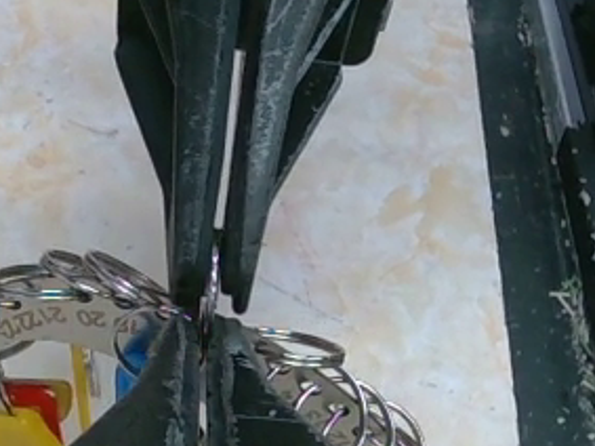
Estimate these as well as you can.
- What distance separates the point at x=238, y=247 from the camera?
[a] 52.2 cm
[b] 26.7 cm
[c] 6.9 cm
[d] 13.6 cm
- [d]
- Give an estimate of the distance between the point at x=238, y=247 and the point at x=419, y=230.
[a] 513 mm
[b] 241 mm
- [b]
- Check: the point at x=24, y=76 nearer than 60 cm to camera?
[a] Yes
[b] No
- [a]
